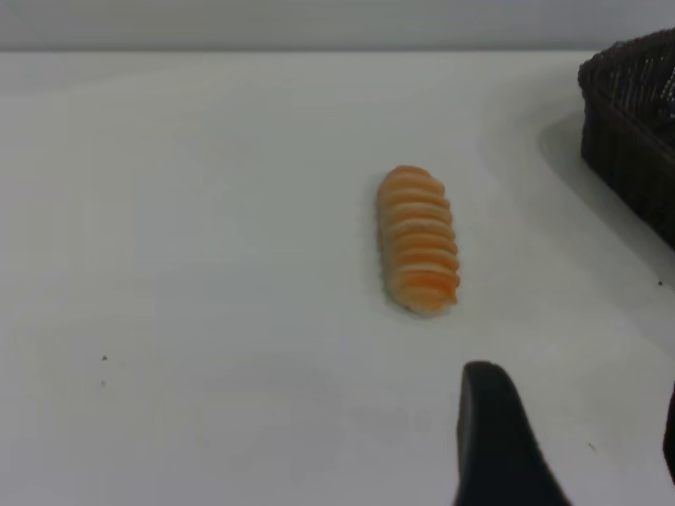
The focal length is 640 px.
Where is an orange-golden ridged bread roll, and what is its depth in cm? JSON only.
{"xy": [420, 263], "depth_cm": 52.0}
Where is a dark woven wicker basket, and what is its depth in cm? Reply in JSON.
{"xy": [627, 81], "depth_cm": 63.8}
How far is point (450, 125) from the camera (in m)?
0.681
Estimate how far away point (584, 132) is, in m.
0.649
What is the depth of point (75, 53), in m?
0.681
